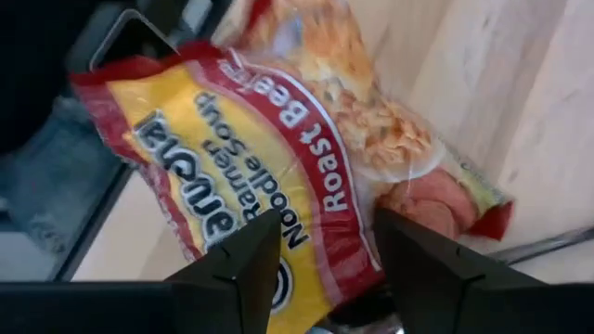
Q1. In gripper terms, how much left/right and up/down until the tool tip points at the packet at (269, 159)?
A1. Left 0.021 meters, up 0.022 meters.

